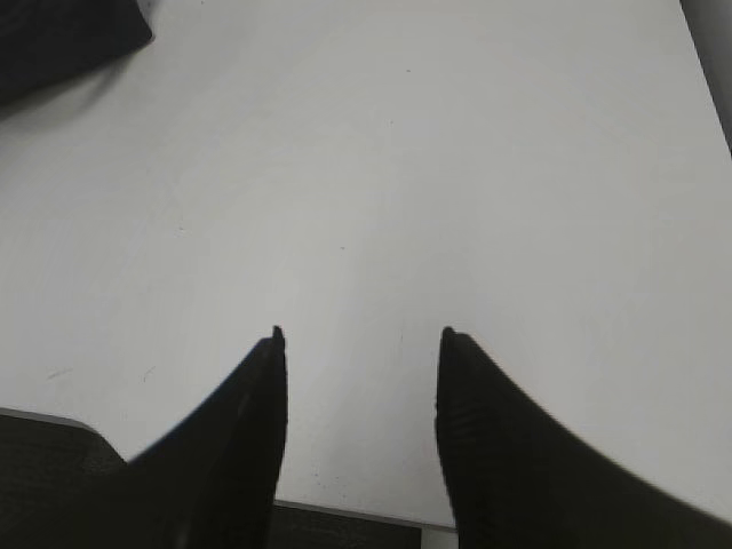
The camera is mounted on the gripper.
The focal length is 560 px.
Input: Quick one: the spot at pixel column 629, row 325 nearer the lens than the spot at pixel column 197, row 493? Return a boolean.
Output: false
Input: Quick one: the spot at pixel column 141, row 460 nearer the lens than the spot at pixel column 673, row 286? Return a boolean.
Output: true
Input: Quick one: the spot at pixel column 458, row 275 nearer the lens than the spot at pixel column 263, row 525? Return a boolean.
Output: false
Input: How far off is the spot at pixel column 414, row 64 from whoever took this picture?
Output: 0.529 metres
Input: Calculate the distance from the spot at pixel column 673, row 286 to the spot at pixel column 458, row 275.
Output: 0.157 metres
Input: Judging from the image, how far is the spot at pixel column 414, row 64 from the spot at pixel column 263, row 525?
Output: 0.491 metres
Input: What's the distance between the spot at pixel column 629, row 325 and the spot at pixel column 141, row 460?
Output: 0.378 metres
